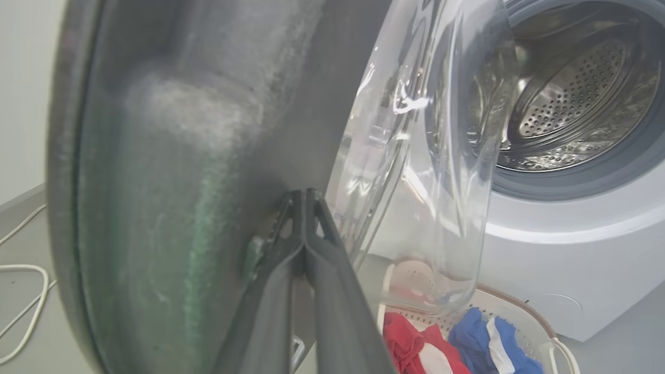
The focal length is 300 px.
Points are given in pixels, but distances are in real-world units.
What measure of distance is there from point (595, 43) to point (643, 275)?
0.520m

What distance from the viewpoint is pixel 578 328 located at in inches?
25.12

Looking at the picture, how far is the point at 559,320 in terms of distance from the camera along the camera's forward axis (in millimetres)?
641

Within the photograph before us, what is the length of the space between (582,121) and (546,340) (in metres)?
0.545

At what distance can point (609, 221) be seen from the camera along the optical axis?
0.512 metres

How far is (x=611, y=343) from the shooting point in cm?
69.9

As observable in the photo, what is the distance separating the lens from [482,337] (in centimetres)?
54.7

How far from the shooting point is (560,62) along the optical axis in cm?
73.2

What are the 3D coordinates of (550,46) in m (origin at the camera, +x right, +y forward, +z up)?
(0.526, 0.718, 0.339)

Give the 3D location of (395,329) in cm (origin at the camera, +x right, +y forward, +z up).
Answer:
(10.0, 48.7, -22.9)

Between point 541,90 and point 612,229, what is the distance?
42.1 centimetres

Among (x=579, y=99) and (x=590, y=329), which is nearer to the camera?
(x=590, y=329)

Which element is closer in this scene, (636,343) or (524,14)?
(524,14)

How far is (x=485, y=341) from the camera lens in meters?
0.536

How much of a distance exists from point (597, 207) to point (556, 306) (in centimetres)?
24.2

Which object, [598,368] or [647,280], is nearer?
[647,280]

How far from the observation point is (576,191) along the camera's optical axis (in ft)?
1.669
